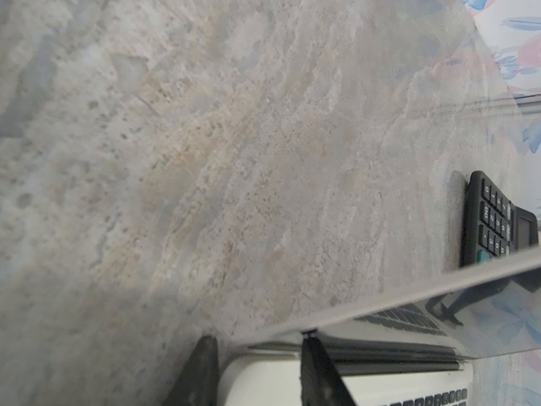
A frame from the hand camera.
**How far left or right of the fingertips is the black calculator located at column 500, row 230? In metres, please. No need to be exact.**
Probably 0.24 m to the right.

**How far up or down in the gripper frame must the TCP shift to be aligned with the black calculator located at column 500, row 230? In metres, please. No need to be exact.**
It's 0.13 m down.

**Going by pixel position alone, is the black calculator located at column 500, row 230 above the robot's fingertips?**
Yes.

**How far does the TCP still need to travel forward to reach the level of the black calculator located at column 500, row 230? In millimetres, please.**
Close to 210 mm.

